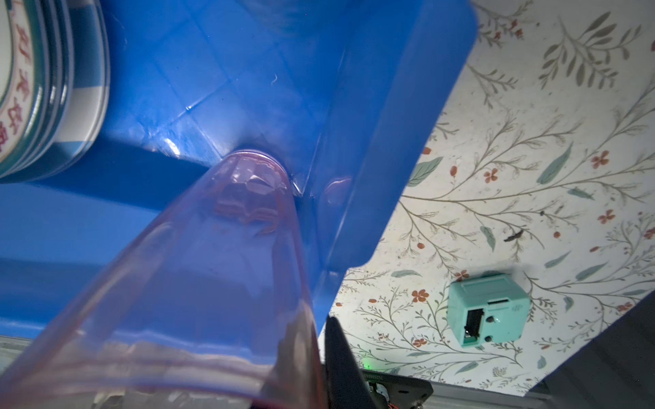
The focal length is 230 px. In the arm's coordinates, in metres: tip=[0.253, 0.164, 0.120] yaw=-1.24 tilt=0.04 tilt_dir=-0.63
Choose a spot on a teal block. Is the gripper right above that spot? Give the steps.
Teal block: pixel (485, 307)
Going straight down, the gripper lands at: (312, 305)
Gap right in the picture ≈ 0.164 m
Gap up in the picture ≈ -0.090 m
Picture right, in the arm's axes = (cos(yaw), sin(yaw)) = (cos(-1.24), sin(-1.24)) = (0.325, -0.946)
Picture up, in the arm's axes = (-sin(yaw), cos(yaw)) = (0.946, 0.325)
Move = gap right × picture right + gap up × picture up = 0.164 × (0.325, -0.946) + (-0.090) × (0.946, 0.325) = (-0.032, -0.184) m
Target = tip + move = (0.253, 0.164) + (-0.032, -0.184) = (0.221, -0.020) m
Distance to move = √((-0.032)² + (-0.184)²) = 0.187 m
Lined up (within 0.02 m)? 0.187 ≥ 0.02, so no
